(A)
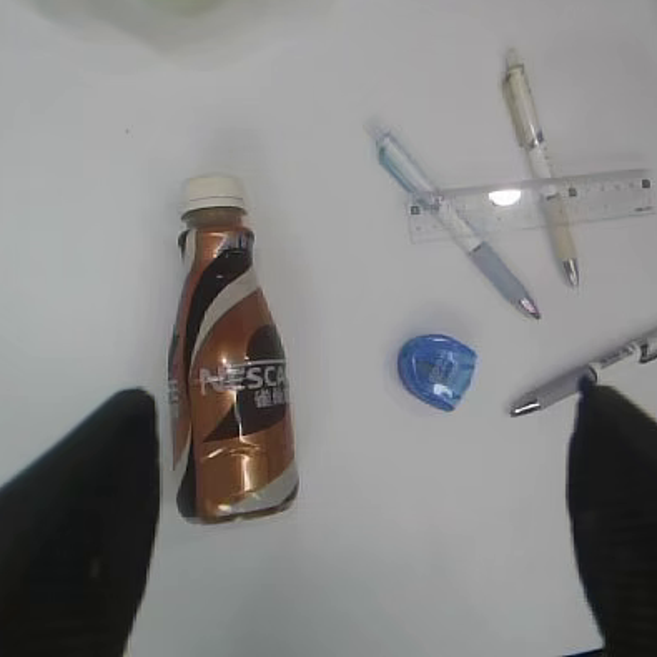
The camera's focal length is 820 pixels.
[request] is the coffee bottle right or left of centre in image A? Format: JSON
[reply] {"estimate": "left"}
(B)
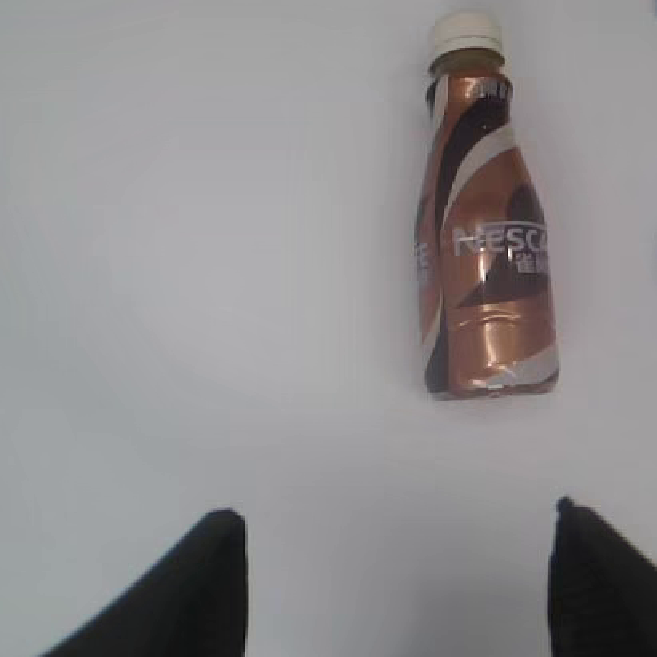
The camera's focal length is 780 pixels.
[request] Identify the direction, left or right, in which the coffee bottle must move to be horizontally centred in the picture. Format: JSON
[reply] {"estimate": "left"}
